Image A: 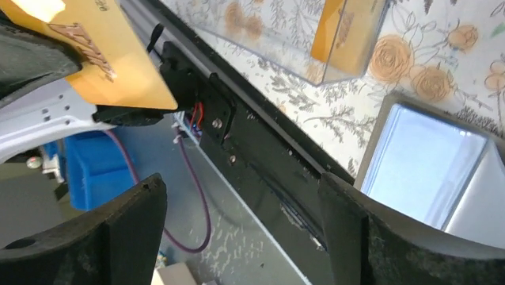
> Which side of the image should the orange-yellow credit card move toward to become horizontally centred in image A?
left
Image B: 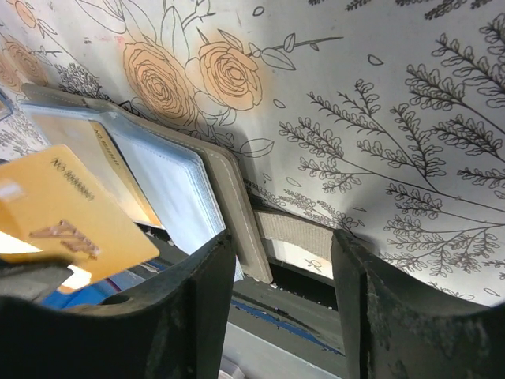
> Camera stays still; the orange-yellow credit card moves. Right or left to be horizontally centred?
right
